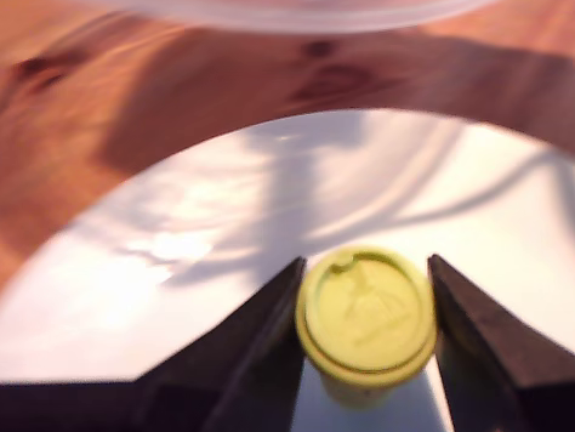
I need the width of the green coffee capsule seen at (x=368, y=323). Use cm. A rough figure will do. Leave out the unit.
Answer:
3
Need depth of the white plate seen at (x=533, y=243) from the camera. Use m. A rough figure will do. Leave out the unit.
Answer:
0.17
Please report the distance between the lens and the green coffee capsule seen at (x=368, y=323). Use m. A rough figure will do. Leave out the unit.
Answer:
0.11
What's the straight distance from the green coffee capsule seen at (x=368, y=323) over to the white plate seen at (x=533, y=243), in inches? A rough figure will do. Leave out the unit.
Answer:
3
